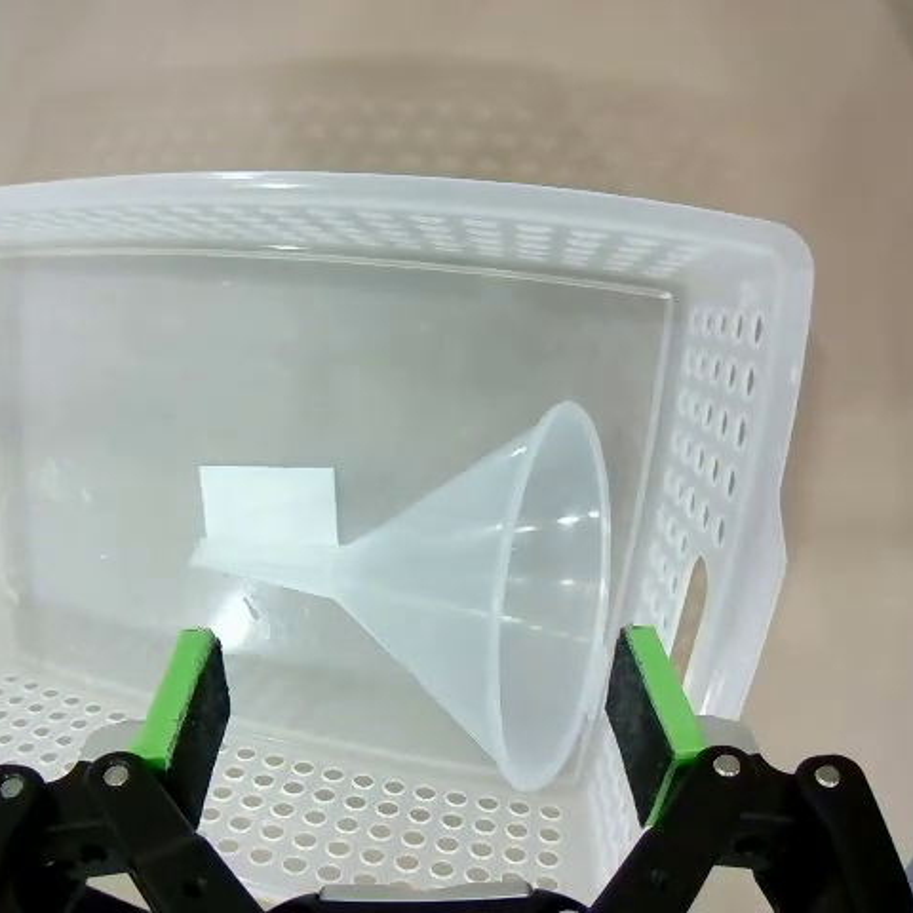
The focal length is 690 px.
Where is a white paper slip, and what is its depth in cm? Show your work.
Position in the image: (269, 510)
Opposite edges: (269, 468), (269, 544)
Span in the image = 544 - 468 = 76 px
Real span ~ 2.8 cm
Distance = focal length * real span / span in the image = 690 * 2.8 / 76 = 25.4 cm
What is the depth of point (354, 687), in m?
0.252
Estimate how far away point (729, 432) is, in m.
0.155
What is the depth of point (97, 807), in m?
0.087
